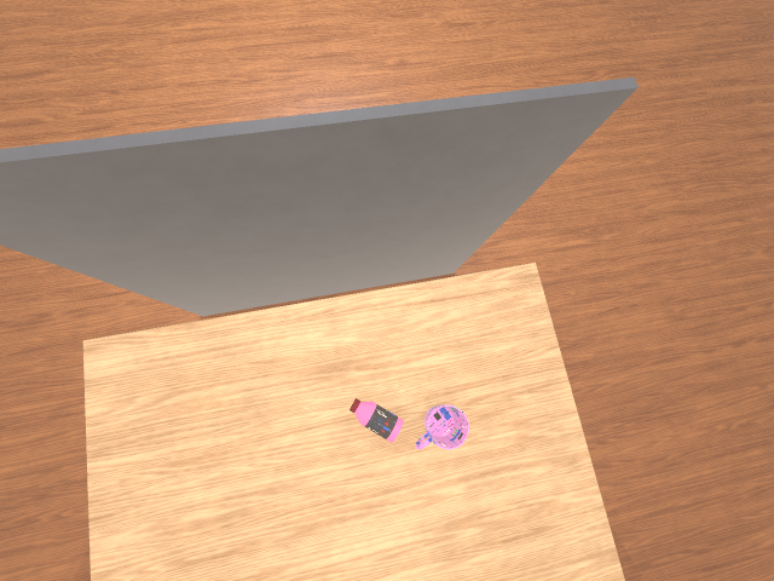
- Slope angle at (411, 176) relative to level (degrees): 90 degrees
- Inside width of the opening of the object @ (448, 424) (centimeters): 8 centimetres
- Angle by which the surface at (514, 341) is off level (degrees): 0 degrees
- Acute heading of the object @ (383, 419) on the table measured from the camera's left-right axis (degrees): 30 degrees
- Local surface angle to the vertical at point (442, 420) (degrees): 90 degrees
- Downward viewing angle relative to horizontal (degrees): 77 degrees
